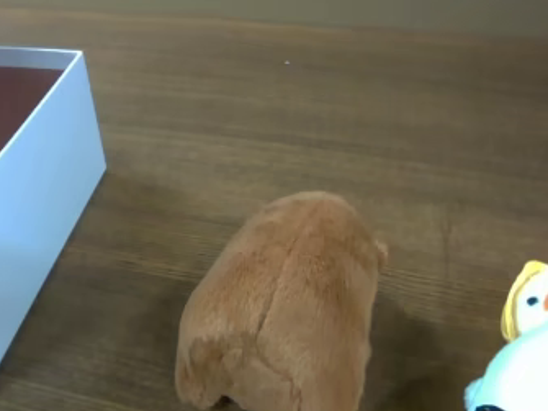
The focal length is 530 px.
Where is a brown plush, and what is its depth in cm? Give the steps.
Pixel: (274, 346)
Edges: (199, 284), (367, 340)
Size in the image = sqrt((367 - 199)**2 + (340 - 284)**2) = 177 px
Actual size ~ 7.0 cm
Distance from the camera = focal length * actual size / size in the image = 530 * 7.0 / 177 = 21.0 cm
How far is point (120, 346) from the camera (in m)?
0.279
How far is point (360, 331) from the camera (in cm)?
21.0
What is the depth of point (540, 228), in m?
0.335
